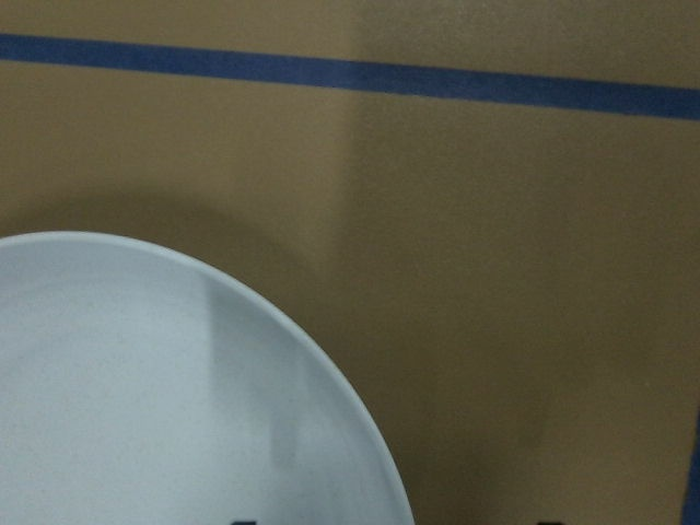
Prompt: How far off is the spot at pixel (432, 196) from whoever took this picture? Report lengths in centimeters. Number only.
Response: 17.7

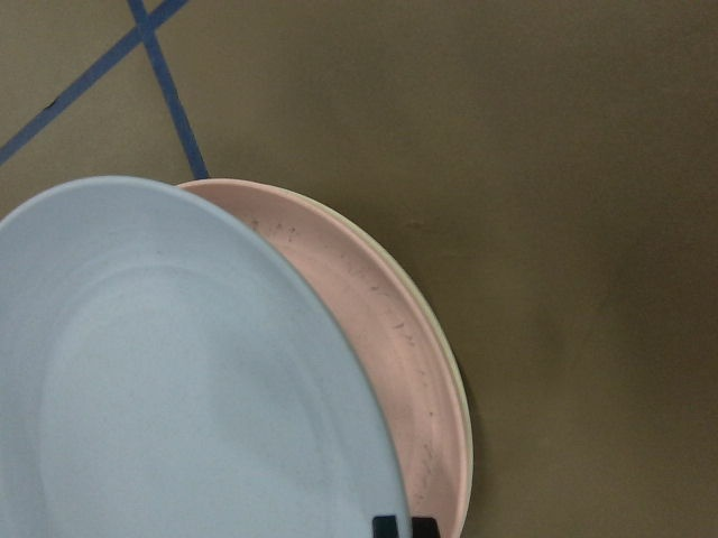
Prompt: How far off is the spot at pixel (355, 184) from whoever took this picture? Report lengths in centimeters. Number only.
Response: 24.3

